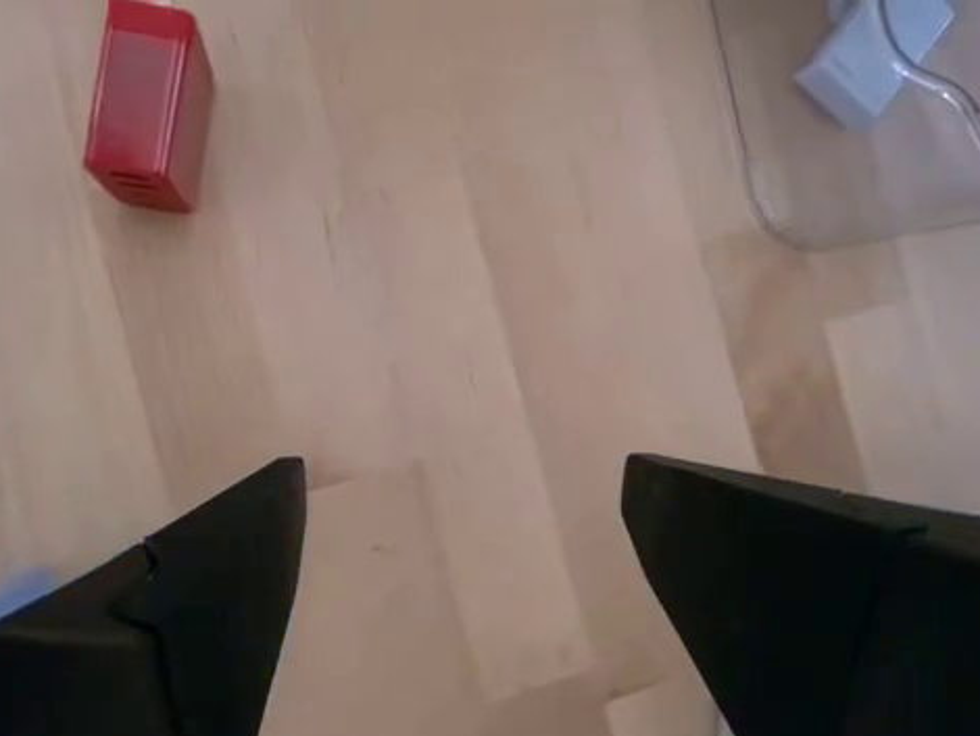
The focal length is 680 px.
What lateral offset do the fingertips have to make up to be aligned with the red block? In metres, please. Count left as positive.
0.092
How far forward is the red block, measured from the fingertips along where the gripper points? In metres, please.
0.139
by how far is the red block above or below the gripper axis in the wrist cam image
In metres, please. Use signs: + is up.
0.070
